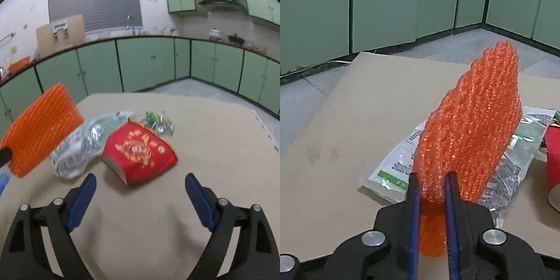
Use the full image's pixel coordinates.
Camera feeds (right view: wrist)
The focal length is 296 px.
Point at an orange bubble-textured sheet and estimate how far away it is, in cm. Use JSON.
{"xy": [470, 124], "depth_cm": 14.6}
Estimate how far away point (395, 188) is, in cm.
22.2
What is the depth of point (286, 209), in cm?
19.9
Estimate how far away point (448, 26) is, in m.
2.104
